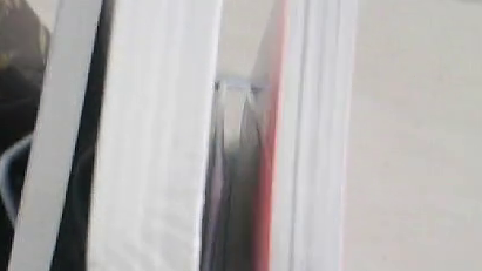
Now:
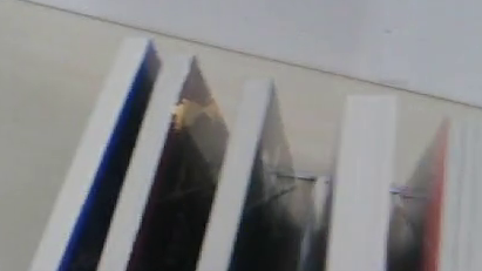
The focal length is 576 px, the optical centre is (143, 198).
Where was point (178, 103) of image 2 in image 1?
out of view
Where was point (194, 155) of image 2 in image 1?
out of view
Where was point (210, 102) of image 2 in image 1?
out of view
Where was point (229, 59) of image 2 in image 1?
out of view
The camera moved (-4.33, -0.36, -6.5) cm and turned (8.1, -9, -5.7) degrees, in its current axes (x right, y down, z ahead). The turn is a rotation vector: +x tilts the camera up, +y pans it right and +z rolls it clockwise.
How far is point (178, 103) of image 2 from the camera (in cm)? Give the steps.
Same point in image 1: out of view, so can't triangulate
Depth by eye: about 23.9 cm
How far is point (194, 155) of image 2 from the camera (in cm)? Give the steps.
Same point in image 1: out of view, so can't triangulate
Depth by eye: about 26.7 cm
